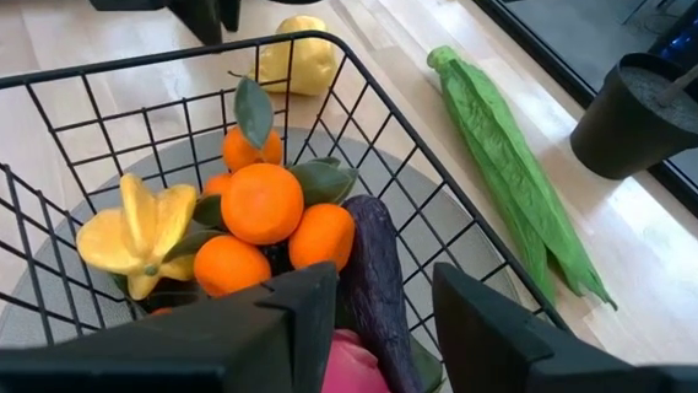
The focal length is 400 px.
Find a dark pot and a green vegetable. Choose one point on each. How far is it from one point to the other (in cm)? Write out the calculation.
Dark pot: pixel (625, 138), depth ≈ 41.8 cm
Green vegetable: pixel (529, 205), depth ≈ 35.2 cm
Gap across the image ≈ 15.2 cm
Depth gap = 41.8 - 35.2 = 6.6 cm
Straight-line distance = √(gap across the image² + depth gap²) = √(15.2² + 6.6²) = 16.6 cm
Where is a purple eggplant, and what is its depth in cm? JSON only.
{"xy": [371, 275], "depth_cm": 22.9}
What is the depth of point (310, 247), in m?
0.193
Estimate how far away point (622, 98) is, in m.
0.401
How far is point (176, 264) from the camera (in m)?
0.218
